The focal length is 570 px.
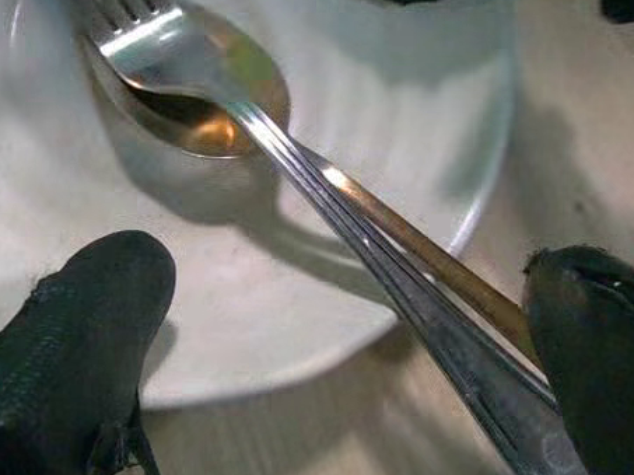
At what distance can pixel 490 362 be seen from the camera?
0.361 feet

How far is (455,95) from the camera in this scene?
0.15 meters

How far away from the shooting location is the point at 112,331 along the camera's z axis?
0.08 meters

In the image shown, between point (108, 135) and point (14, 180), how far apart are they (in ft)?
0.09

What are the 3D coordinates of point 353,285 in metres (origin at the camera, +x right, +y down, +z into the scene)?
(0.009, 0.011, 0.139)

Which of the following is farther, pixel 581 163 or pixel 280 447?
pixel 581 163

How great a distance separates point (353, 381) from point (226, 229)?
5.8cm

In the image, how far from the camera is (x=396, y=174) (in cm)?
14.8

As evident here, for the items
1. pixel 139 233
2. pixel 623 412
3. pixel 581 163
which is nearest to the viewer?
pixel 623 412

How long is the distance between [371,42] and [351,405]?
0.10 metres

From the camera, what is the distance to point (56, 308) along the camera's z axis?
7.3 centimetres

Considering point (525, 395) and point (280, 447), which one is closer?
point (525, 395)

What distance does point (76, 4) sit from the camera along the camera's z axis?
133 millimetres

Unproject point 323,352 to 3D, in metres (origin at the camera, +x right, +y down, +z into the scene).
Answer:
(0.001, 0.024, 0.122)

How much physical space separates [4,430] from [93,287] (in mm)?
25

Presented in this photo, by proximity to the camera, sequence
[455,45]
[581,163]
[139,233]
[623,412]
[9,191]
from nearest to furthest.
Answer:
1. [623,412]
2. [139,233]
3. [9,191]
4. [455,45]
5. [581,163]

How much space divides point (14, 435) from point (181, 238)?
0.287 feet

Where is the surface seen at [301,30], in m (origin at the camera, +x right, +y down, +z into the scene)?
(-0.005, -0.061, 0.164)

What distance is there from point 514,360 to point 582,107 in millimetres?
158

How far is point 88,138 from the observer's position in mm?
141

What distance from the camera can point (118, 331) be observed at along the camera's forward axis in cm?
8.1

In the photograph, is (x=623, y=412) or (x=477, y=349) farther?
(x=477, y=349)

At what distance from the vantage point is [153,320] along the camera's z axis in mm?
96
